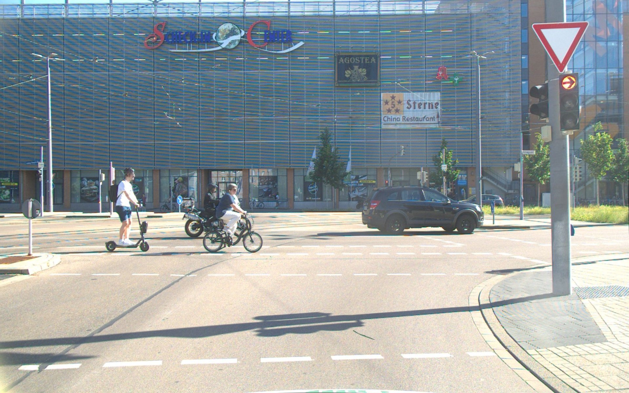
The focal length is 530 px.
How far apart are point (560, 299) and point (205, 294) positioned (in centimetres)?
522

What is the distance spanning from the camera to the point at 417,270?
10656 mm

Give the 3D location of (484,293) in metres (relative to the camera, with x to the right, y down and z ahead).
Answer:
(2.63, 1.52, 8.45)

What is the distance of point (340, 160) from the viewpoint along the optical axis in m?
62.4

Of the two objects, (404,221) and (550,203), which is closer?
(404,221)

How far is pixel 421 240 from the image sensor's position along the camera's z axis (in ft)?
55.5

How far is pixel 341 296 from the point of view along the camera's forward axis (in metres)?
8.01

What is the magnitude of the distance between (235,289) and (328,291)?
4.87 feet

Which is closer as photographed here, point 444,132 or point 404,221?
point 404,221

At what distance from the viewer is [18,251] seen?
13.5 metres

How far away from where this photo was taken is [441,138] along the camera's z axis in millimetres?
62426

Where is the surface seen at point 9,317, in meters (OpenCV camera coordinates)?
(-3.74, 1.43, 6.39)

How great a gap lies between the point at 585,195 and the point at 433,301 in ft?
211

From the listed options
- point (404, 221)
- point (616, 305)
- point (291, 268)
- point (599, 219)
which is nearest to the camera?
point (616, 305)

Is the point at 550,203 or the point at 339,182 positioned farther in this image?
the point at 339,182

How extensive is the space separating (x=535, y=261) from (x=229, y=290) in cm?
748

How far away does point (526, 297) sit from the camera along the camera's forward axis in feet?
25.8

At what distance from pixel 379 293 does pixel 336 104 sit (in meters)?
55.5

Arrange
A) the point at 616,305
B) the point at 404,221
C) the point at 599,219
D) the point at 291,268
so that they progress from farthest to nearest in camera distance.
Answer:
the point at 599,219, the point at 404,221, the point at 291,268, the point at 616,305

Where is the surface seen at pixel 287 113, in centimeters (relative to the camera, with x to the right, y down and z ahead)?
(-375, -896, 6254)

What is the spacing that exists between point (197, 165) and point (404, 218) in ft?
154

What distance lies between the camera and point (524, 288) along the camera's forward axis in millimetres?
8702

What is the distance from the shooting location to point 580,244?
15.9 meters
